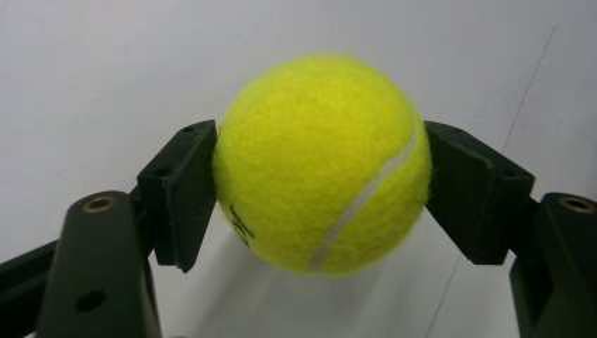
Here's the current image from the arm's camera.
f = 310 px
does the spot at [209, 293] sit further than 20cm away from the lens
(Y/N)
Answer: N
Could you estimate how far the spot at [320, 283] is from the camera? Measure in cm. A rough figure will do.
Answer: 14cm
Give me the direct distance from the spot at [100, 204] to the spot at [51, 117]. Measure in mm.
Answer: 120mm
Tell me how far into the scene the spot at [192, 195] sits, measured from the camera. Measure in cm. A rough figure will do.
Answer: 9cm
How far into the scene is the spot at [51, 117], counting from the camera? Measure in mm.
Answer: 158mm
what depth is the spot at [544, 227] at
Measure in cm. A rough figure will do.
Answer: 7cm
